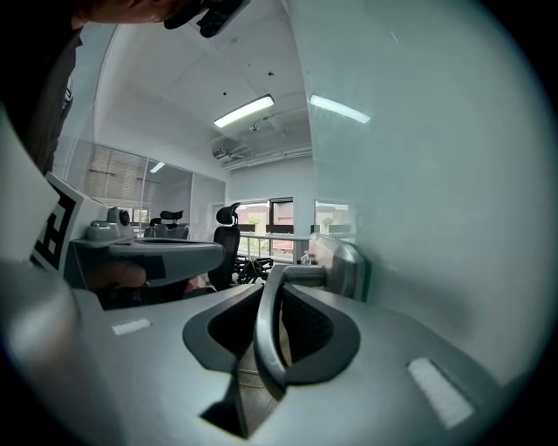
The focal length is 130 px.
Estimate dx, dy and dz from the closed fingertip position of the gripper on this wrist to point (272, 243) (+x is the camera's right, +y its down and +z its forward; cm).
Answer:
(-13.4, 64.5, 382.7)

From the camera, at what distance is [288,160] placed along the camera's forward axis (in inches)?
139.07

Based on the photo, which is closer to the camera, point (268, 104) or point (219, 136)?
point (268, 104)

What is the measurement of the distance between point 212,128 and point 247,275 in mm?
3963

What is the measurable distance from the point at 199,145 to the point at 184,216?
81.51 inches

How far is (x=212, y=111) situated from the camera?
2.52 m

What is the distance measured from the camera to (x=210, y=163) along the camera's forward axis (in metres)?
3.61

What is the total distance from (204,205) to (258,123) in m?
2.61

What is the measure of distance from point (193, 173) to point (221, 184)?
1.06 metres

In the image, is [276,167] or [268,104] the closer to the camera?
[268,104]

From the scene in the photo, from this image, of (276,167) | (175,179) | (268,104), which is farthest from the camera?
(276,167)

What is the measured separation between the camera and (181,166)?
9.119ft

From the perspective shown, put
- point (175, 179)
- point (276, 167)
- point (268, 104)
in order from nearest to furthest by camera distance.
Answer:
point (268, 104) < point (175, 179) < point (276, 167)

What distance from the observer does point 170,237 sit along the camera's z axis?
146.8 centimetres

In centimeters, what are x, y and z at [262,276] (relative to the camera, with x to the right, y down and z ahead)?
(-22.9, 90.5, 201.6)

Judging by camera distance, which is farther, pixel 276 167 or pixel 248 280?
pixel 276 167

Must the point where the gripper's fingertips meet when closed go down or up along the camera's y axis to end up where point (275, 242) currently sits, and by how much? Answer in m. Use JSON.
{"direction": "down", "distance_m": 0.610}

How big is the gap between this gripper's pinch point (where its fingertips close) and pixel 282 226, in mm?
3490

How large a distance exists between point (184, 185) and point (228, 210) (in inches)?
115.44

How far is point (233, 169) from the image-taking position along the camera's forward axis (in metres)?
4.34

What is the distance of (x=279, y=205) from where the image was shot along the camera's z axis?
388.1 cm

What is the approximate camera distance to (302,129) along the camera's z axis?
3.19 metres

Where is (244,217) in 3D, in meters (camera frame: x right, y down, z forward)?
(-1.105, -0.106, 4.388)

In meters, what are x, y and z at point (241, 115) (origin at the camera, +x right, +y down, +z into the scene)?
(-0.615, -1.843, 1.906)

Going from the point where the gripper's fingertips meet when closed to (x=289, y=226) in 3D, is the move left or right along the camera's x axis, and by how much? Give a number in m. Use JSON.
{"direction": "right", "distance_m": 0.350}

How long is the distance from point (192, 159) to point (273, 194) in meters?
2.48

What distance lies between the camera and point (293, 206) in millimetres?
3506
